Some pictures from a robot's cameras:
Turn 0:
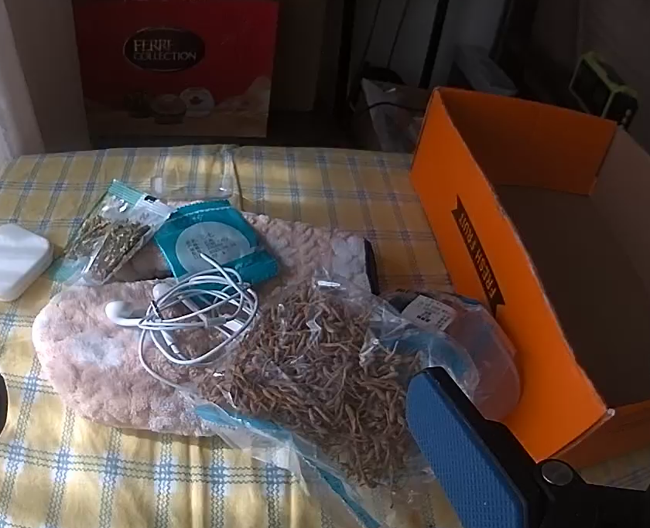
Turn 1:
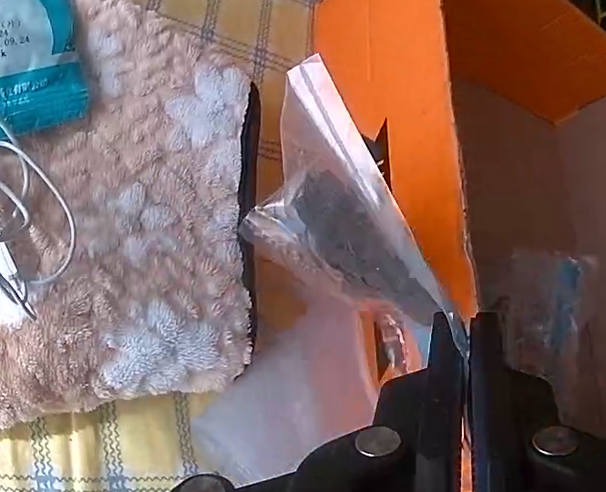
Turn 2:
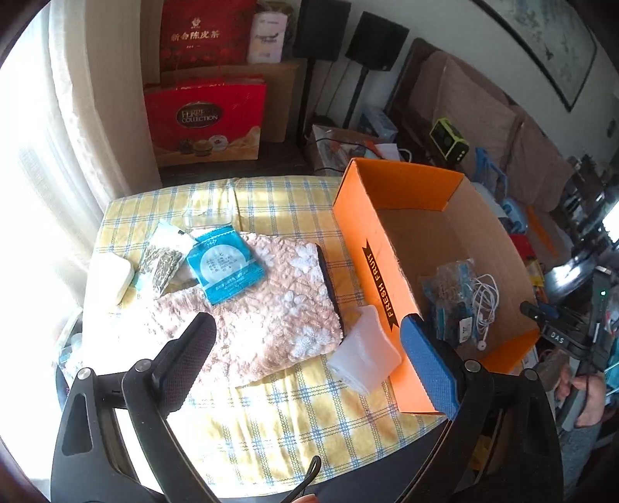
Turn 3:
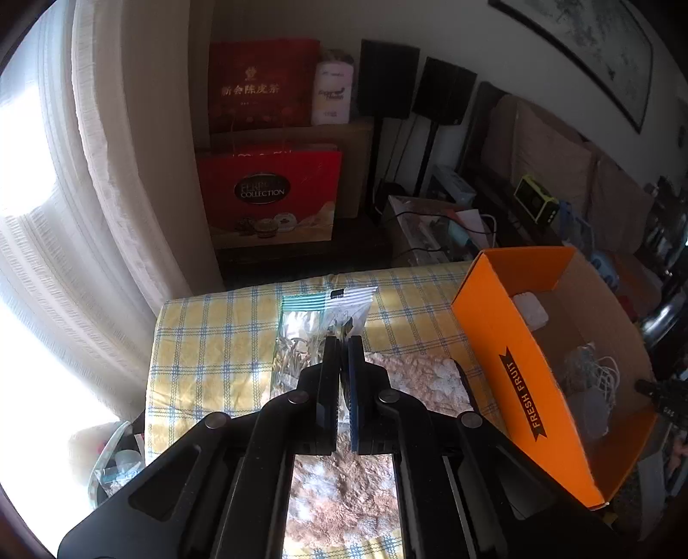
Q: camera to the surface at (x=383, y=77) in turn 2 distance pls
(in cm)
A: 83.6 centimetres
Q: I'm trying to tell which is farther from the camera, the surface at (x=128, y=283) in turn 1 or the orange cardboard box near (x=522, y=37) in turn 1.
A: the orange cardboard box near (x=522, y=37) in turn 1
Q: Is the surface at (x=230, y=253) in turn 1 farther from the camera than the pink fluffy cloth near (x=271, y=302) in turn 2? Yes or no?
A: no
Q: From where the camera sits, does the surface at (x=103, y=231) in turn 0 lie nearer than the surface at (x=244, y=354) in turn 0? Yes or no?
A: no
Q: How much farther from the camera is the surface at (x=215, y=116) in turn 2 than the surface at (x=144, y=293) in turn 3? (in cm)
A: 19.9 centimetres
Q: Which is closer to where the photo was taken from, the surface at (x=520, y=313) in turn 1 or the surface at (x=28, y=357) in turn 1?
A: the surface at (x=28, y=357) in turn 1
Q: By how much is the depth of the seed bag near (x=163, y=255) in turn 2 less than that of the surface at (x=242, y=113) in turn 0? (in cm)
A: 48.6 centimetres
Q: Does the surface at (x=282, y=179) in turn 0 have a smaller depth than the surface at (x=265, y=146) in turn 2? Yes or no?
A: yes
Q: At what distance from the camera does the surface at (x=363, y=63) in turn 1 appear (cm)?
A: 23.7 centimetres
